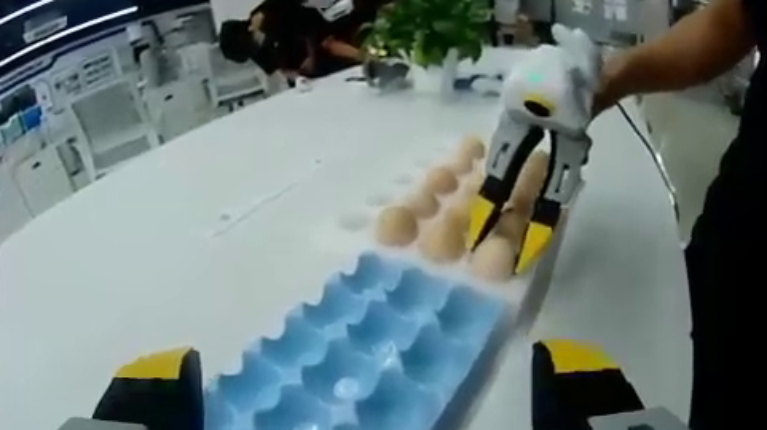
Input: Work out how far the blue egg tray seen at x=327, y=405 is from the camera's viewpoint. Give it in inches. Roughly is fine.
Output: Roughly 8 in.
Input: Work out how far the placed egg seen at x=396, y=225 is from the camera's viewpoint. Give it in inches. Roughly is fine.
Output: Roughly 13 in.
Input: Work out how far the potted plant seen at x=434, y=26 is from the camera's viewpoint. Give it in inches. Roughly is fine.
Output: Roughly 30 in.
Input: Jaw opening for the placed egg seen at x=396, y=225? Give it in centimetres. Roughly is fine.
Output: Roughly 4 cm.
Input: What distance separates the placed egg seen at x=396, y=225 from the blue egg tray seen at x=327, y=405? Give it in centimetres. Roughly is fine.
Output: Roughly 18 cm.
